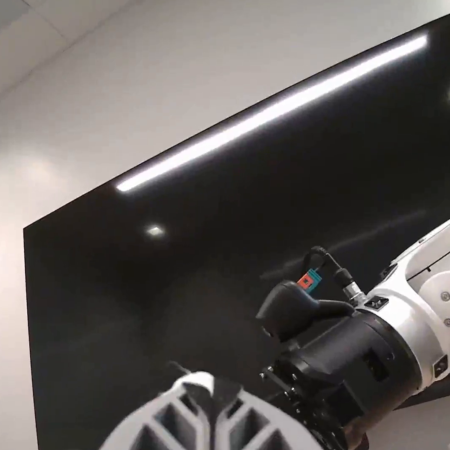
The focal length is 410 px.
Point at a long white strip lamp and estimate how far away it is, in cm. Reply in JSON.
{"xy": [341, 79], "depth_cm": 113.0}
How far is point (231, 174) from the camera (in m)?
1.213
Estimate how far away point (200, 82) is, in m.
1.537
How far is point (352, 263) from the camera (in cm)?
99.5
